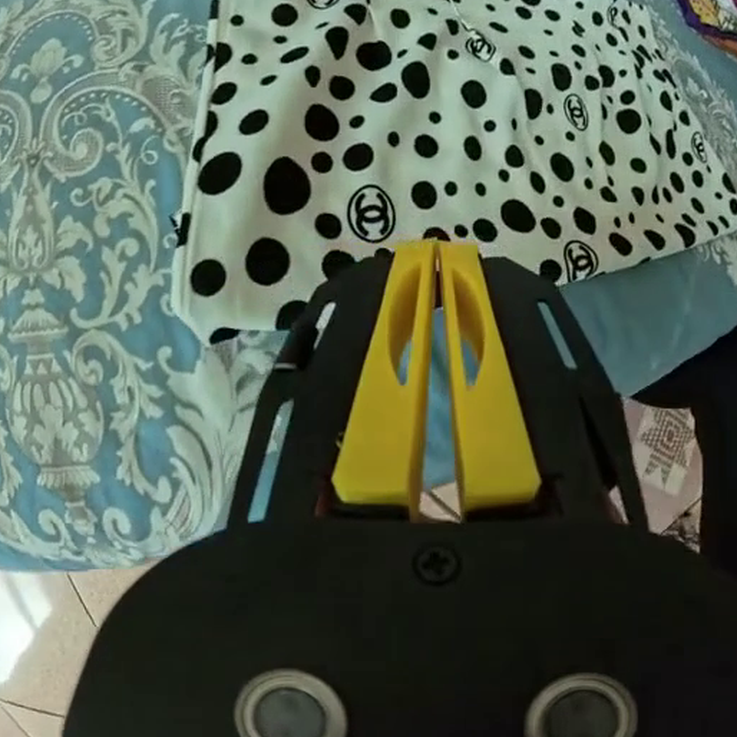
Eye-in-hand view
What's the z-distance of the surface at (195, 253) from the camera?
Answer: approximately 0.316 meters
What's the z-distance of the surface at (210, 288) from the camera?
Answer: approximately 0.322 meters
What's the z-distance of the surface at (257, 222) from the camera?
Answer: approximately 0.332 meters
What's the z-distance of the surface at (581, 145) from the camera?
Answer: approximately 0.443 meters
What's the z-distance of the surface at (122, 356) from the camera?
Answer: approximately 0.343 meters
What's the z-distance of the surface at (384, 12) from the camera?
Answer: approximately 0.362 meters
